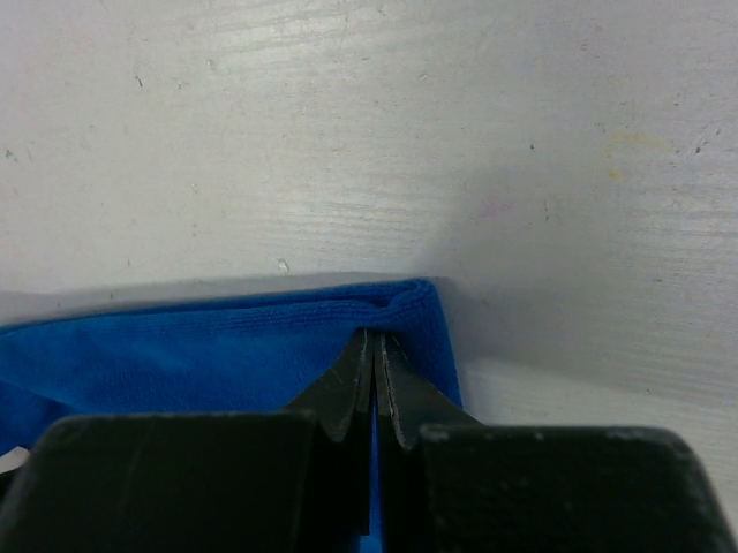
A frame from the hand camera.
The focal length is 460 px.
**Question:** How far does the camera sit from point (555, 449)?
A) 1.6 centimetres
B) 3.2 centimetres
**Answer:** B

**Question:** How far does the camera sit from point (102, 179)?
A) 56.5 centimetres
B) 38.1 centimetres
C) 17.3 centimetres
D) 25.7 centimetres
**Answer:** C

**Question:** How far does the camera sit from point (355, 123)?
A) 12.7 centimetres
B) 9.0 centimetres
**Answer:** A

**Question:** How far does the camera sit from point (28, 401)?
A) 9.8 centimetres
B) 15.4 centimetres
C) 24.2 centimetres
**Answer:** C

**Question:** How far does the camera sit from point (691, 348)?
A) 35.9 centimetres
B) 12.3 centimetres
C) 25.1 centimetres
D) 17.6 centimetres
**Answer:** B

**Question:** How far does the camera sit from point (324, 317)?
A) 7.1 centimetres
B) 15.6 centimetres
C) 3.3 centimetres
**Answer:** B

